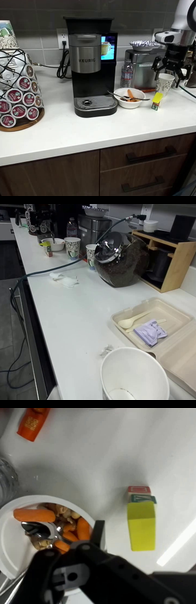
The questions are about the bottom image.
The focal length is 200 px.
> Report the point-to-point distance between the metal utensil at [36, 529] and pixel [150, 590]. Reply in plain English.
In the real scene, the metal utensil at [36, 529] and pixel [150, 590] are separated by 24.2 cm, point to point.
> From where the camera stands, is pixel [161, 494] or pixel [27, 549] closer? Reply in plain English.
Measured from the camera, the closer of pixel [161, 494] and pixel [27, 549] is pixel [161, 494].
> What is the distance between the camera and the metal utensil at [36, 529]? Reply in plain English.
The picture puts the metal utensil at [36, 529] at a depth of 29.1 cm.
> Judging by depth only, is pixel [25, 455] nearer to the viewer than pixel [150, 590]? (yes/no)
no
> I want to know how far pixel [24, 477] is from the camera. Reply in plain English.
The camera is separated from pixel [24, 477] by 29.9 cm.
